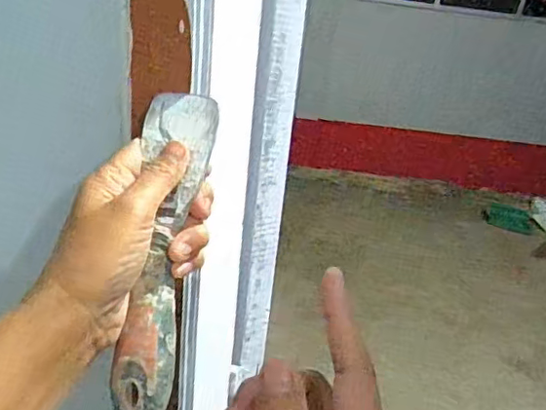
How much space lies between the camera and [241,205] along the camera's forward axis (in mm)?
483

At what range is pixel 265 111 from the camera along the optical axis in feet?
1.514

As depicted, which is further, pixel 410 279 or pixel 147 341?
pixel 410 279

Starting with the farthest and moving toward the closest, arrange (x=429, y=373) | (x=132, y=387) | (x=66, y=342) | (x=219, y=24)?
(x=429, y=373) > (x=219, y=24) > (x=132, y=387) > (x=66, y=342)

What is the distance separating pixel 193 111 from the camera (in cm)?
33.2

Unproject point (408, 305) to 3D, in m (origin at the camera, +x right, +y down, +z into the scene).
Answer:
(0.533, 0.397, 2.216)

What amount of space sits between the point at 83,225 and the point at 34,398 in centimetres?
8.5

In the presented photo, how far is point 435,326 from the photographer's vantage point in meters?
2.141

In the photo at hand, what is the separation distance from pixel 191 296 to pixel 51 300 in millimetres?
138

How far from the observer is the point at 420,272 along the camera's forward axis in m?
2.257

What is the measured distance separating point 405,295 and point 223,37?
6.425 feet

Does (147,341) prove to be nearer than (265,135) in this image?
Yes

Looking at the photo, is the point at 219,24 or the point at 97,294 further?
the point at 219,24

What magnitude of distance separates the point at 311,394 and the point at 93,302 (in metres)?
0.115

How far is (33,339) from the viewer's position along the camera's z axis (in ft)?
0.867

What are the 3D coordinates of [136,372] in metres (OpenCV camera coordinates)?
(-0.074, 0.090, 0.305)

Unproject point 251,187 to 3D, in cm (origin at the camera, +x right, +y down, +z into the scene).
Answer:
(-1.9, -1.5, 48.9)

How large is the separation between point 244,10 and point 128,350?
253 mm

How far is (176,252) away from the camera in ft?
1.013

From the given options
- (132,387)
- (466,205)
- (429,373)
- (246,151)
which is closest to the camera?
(132,387)

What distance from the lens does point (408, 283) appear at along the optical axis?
89.71 inches

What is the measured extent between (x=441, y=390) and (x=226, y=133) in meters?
1.888

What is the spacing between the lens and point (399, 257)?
2.371 metres
